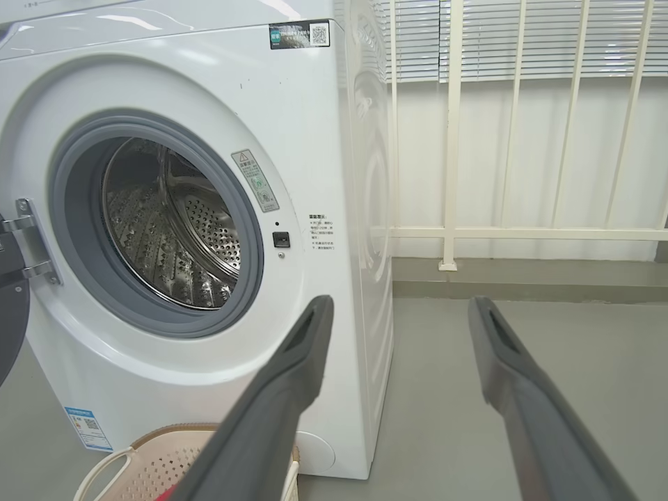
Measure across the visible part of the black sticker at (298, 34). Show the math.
Real size ≈ 6.7 cm
Opposite edges: (269, 36), (330, 32)
Size in the image = √((330 − 269)² + (36 − 32)²) = 61 px
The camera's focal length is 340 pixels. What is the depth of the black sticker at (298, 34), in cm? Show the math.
Distance from the camera = focal length × real size ÷ size in the image = 340 × 6.7 ÷ 61 = 37.3 cm
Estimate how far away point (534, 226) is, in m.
1.273
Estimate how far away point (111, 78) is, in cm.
40.4
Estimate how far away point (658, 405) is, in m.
0.716
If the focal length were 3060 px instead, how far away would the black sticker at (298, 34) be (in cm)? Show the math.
Distance from the camera = focal length × real size ÷ size in the image = 3060 × 6.7 ÷ 61 = 336.1 cm
